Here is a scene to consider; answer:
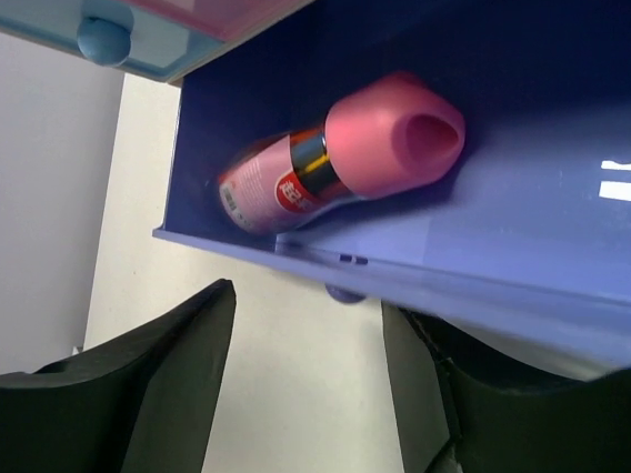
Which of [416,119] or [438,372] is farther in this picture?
[416,119]

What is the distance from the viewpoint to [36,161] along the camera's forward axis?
0.718m

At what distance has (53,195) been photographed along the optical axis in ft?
2.428

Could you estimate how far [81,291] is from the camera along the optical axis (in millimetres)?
788

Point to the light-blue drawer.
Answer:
(37, 14)

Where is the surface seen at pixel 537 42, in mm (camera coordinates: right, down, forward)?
(79, -69, 152)

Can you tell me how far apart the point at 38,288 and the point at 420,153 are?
79.4 cm

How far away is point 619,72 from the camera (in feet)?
0.428

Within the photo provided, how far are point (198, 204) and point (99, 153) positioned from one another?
0.630 meters

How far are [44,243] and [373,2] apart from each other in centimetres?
72.9

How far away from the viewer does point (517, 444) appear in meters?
0.053

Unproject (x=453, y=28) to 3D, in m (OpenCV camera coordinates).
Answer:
(0.058, -0.087, 0.181)

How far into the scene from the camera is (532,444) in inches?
1.98

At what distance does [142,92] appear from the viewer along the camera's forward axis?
0.626 metres

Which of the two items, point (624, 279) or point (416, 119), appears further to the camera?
point (416, 119)

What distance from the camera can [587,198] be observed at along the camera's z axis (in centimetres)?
13.4

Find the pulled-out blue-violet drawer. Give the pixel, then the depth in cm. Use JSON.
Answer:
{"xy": [503, 270], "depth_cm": 15.4}

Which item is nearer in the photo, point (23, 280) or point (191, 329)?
point (191, 329)

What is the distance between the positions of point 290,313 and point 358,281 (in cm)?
16.4
